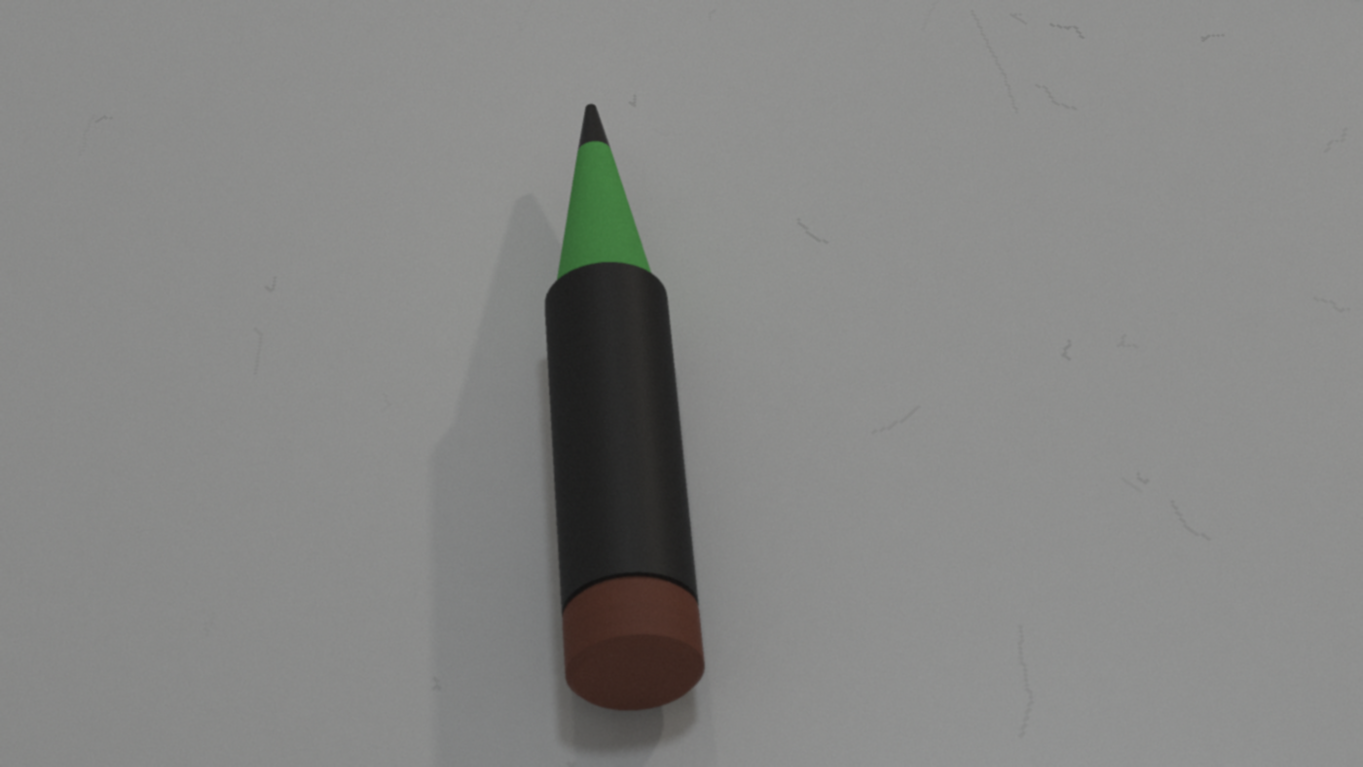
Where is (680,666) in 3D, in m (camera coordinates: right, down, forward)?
(0.000, 0.035, 0.278)

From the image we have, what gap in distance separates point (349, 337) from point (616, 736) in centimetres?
7.8

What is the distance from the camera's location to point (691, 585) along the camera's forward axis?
11.16 inches

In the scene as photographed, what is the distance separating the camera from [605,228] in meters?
0.32

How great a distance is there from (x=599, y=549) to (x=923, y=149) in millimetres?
98

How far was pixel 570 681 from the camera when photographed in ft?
0.92

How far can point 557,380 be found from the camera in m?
0.30

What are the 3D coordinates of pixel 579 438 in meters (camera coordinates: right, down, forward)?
(-0.013, 0.007, 0.294)

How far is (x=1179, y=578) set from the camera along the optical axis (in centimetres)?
29.6

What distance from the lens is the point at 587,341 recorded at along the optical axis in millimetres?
303

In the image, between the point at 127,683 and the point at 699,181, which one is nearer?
the point at 127,683

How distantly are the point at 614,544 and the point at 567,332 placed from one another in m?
0.04

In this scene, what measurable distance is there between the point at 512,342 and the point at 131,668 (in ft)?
0.23

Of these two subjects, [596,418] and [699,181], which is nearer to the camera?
[596,418]

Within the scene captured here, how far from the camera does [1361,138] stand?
0.34m

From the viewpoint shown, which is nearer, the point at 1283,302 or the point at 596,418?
the point at 596,418

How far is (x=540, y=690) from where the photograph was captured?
289mm

